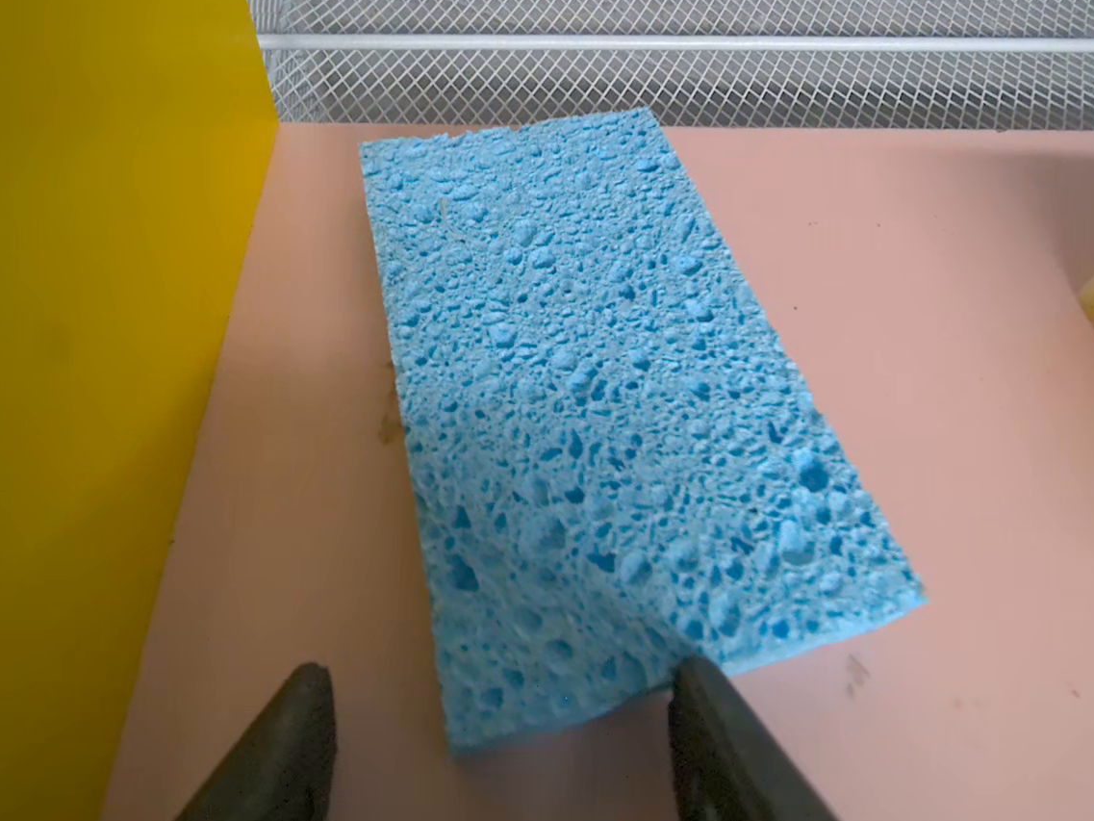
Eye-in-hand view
1. Calculate the distance from the blue sponge located at (650,516) to the pink top board located at (1080,753).
74 millimetres
